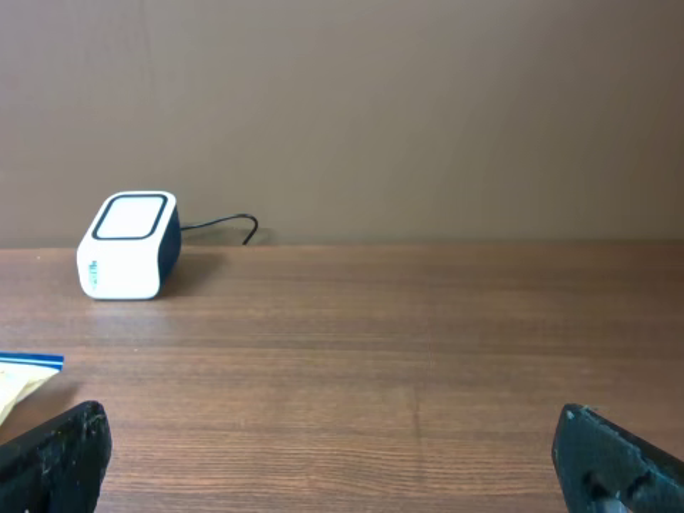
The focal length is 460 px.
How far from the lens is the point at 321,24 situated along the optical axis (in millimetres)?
528

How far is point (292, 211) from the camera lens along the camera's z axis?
624 mm

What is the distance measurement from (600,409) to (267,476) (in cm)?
24.8

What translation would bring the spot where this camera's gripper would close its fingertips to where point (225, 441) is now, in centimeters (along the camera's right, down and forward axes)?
(-7.9, 9.5, 22.7)

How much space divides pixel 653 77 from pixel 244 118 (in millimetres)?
494

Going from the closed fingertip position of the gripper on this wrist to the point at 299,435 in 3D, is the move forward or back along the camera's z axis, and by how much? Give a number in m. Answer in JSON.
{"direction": "forward", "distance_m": 0.232}

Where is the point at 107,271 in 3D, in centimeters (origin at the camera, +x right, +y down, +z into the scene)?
(-24.9, 1.6, 48.4)

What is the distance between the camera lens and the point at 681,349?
16.21 inches

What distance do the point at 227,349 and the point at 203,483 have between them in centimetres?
14.2

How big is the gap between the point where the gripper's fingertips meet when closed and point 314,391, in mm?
283

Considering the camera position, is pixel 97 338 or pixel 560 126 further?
pixel 560 126

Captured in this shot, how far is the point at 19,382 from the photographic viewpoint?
0.327 meters

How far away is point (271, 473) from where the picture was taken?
0.978 feet

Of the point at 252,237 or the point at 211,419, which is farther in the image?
the point at 252,237

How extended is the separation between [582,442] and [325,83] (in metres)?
0.533

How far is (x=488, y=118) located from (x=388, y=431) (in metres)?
0.408

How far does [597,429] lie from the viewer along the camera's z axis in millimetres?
82

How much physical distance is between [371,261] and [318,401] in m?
0.250

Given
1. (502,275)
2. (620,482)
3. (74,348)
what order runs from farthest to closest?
(502,275) > (74,348) > (620,482)

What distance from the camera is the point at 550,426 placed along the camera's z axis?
0.333 meters

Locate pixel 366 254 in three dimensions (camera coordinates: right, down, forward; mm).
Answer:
(32, -3, 600)

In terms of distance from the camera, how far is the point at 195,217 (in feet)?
2.062

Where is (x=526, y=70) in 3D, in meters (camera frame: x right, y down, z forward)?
(0.218, -0.220, 0.548)

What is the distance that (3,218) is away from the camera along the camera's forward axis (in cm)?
63.0

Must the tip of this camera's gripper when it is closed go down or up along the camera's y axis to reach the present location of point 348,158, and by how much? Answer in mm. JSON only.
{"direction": "up", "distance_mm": 160}

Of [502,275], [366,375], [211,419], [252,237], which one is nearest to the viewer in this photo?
[211,419]
